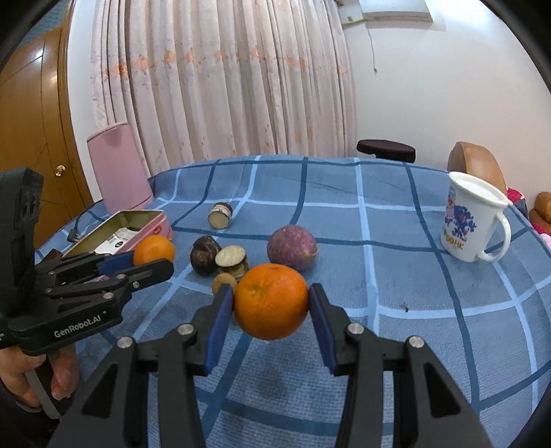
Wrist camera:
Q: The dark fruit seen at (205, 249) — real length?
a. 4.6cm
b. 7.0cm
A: a
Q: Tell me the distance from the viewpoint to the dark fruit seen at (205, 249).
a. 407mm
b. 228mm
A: b
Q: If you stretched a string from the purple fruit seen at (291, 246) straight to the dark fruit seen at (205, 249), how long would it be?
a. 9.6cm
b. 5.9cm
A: a
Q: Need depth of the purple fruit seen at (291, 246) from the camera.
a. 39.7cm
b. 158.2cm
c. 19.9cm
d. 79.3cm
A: c
